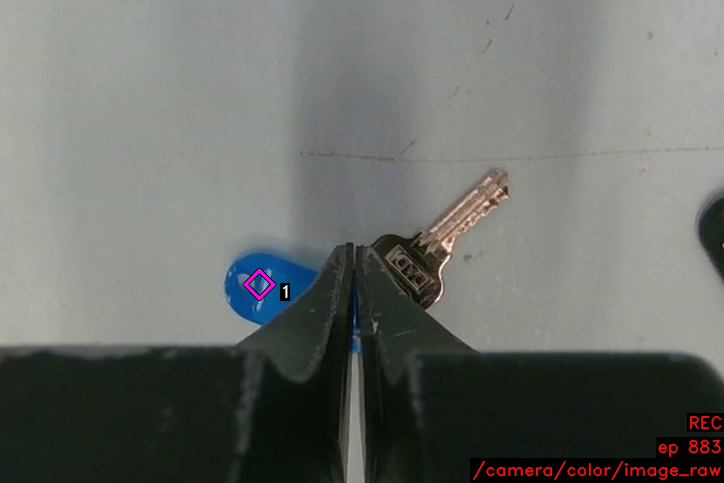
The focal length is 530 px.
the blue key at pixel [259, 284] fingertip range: 3.3 cm
